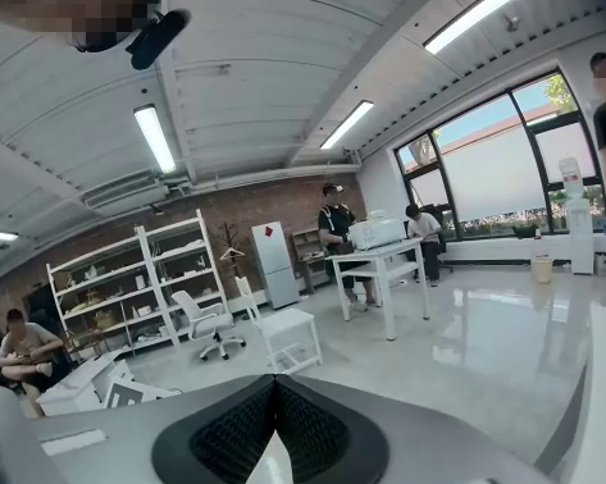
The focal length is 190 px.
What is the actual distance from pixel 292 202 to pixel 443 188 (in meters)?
2.999

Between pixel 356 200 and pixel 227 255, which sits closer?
pixel 227 255

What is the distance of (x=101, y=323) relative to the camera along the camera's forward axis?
1.893 metres

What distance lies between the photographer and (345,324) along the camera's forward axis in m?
2.032

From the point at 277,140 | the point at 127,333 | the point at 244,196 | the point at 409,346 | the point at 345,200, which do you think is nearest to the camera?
the point at 409,346

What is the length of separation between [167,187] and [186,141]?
1.052 m

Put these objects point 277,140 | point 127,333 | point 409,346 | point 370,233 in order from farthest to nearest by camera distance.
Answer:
point 277,140
point 127,333
point 370,233
point 409,346

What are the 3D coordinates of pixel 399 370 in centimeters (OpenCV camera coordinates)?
(68.0, 83.5, 108.3)

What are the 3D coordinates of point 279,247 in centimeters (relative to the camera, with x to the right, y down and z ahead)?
(-39.2, 9.5, 331.9)

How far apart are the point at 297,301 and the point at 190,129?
10.329 feet

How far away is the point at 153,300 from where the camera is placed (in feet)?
8.881

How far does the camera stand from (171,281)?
253.3 centimetres

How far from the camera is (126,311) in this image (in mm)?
2436

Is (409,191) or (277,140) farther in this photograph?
(409,191)

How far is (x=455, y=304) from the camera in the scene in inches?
69.38

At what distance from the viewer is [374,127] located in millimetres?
3596

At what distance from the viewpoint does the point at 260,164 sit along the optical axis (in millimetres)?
3902

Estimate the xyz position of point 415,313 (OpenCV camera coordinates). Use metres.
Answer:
(1.213, 0.704, 1.848)

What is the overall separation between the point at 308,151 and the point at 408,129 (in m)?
2.002

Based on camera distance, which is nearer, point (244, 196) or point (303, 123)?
point (303, 123)

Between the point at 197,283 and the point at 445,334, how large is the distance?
3.581 meters

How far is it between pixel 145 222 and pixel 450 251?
5.654 meters

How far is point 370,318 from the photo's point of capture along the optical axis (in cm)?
203.1
